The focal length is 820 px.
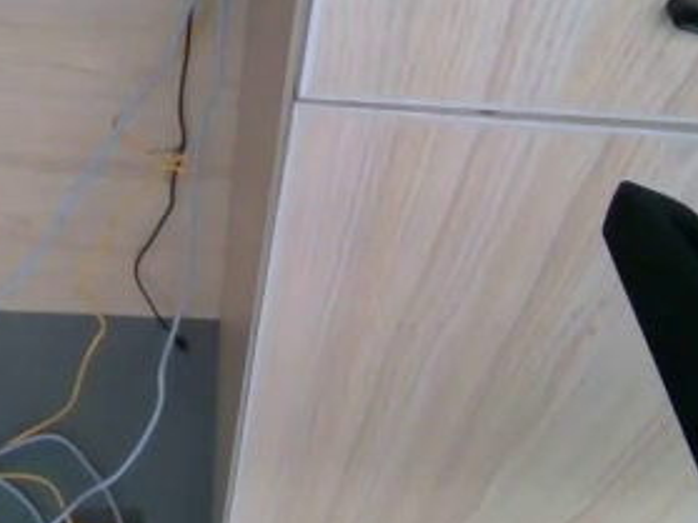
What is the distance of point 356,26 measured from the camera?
15.27 inches

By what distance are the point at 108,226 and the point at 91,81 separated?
0.826ft

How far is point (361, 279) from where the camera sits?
523 mm

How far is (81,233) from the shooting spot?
1202 mm

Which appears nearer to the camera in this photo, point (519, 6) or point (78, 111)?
point (519, 6)

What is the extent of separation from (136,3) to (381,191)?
1.947 feet

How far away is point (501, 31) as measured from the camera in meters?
0.40

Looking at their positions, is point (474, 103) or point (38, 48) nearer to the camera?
point (474, 103)

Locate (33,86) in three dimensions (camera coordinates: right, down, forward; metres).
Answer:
(-0.390, -0.213, 1.014)

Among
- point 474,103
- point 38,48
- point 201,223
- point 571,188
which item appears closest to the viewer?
point 474,103

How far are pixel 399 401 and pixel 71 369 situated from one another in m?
0.78

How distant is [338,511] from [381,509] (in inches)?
1.48

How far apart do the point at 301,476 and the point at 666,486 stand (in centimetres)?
30.3

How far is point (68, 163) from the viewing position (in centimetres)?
110.7

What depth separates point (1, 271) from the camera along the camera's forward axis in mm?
1255

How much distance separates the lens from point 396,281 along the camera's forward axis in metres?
0.53

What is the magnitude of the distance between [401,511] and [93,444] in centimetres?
59.2

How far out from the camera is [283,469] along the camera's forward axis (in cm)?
70.4

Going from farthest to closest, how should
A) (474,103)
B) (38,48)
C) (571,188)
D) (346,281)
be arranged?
(38,48) → (346,281) → (571,188) → (474,103)

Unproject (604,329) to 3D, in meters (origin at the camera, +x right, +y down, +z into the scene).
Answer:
(0.161, 0.046, 0.576)

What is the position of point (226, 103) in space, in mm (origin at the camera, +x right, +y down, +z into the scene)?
(-153, -189, 1042)

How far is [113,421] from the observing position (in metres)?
1.22

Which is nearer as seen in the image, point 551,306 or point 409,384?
point 551,306
